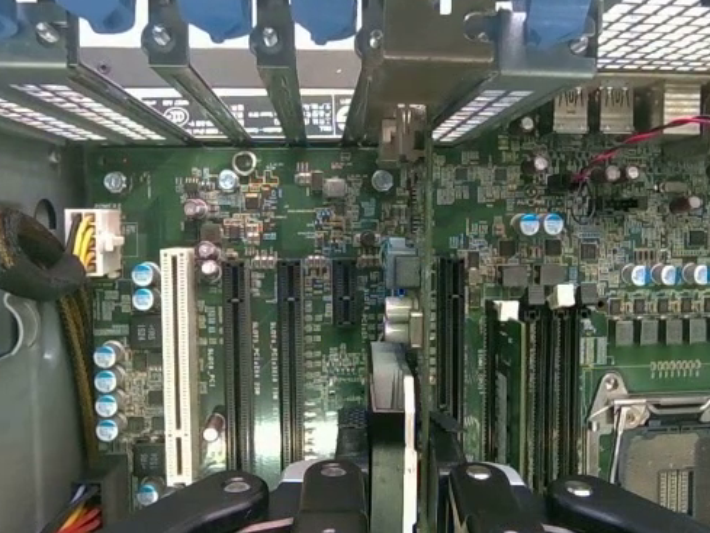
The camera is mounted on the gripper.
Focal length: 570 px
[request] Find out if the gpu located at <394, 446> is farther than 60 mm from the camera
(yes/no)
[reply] yes
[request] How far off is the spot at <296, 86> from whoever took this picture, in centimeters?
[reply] 13.2 cm
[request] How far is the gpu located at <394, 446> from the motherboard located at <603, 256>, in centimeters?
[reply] 14.1 cm
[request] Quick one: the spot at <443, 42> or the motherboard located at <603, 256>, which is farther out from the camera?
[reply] the motherboard located at <603, 256>
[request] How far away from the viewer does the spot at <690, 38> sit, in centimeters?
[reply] 15.1 cm
